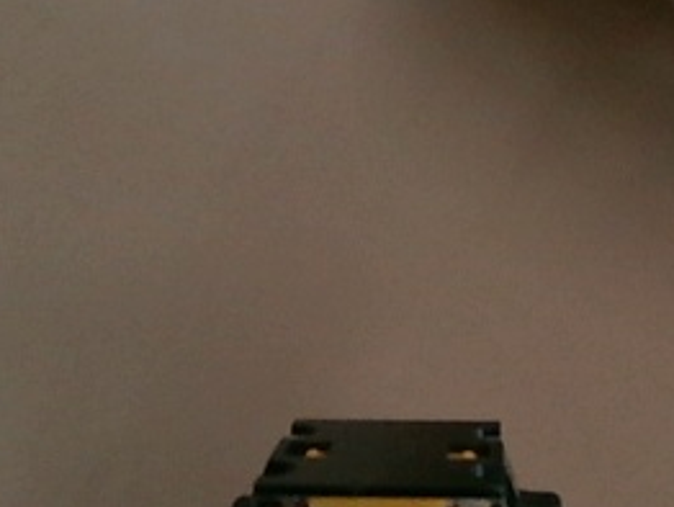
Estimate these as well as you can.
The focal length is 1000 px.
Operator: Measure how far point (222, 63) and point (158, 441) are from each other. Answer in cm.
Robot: roughly 14.4 cm
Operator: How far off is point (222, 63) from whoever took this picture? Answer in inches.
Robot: I'd say 14.6 in.
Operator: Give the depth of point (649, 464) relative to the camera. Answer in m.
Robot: Close to 0.428 m.
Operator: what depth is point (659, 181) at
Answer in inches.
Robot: Around 16.0 in.
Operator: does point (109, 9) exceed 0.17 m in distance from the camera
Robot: Yes
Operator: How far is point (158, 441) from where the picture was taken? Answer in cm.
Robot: About 39.2 cm.
